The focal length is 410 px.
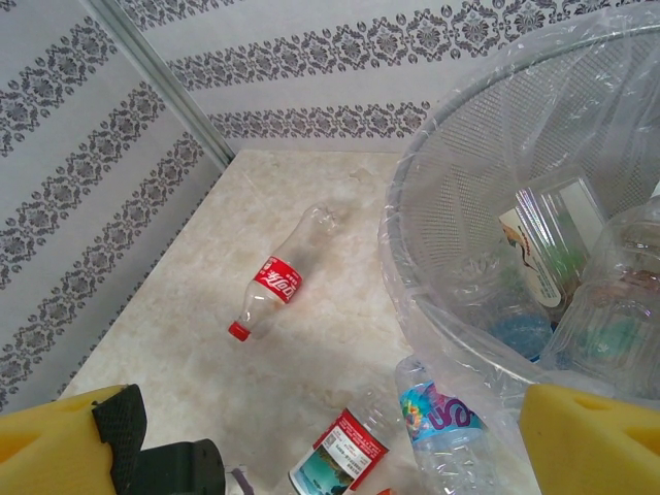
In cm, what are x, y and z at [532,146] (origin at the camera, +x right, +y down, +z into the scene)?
(17.0, -8.8, 33.8)

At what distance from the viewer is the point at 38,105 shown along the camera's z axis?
0.683 metres

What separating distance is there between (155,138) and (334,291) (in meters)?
0.547

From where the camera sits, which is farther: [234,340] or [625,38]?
[234,340]

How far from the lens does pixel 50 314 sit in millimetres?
749

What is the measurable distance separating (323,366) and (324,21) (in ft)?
1.568

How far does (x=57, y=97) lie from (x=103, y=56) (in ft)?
0.392

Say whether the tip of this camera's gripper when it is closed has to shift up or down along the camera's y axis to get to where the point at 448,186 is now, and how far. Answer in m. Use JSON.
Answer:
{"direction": "up", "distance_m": 0.087}

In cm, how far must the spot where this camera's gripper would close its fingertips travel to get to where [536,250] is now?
25.2

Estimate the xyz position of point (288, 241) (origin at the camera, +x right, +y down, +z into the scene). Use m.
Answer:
(-0.072, -0.017, 0.702)

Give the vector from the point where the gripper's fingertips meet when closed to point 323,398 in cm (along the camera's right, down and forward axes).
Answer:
(-0.9, 15.0, 41.9)

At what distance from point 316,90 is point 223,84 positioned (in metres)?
0.218

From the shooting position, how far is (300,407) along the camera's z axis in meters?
0.518

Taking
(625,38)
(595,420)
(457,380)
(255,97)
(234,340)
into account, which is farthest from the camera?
(255,97)

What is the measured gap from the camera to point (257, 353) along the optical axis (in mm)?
597

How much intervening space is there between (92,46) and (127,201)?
0.948 feet

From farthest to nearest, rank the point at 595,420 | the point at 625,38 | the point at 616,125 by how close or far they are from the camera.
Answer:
the point at 616,125 → the point at 625,38 → the point at 595,420

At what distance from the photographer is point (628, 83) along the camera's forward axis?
0.291 meters

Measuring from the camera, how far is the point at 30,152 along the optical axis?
2.247ft

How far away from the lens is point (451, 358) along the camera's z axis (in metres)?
0.196

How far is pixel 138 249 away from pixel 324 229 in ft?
1.451

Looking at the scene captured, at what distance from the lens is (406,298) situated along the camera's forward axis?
219 mm

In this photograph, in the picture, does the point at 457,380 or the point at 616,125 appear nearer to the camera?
the point at 457,380

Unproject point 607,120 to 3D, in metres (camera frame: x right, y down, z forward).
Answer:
(0.219, -0.104, 0.316)

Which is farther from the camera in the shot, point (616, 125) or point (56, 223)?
point (56, 223)

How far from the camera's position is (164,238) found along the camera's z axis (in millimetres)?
914

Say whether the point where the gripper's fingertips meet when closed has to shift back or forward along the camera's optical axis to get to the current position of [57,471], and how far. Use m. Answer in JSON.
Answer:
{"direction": "back", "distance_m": 0.027}
